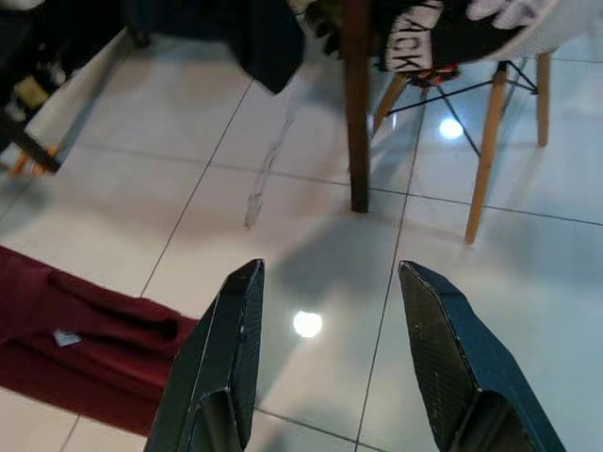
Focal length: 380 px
Of the pair pixel (231, 212) and pixel (370, 319), the one farther out is pixel (231, 212).
The distance from the camera to pixel (240, 419) is 7 cm.
From the viewpoint of this photo, pixel (324, 213) is 95 cm away.
Pixel (464, 415) has a depth from the camera of 7 cm.
In this image, the depth of pixel (540, 292) is roughly 79 cm.
The camera is separated from pixel (495, 390) by 6 cm.
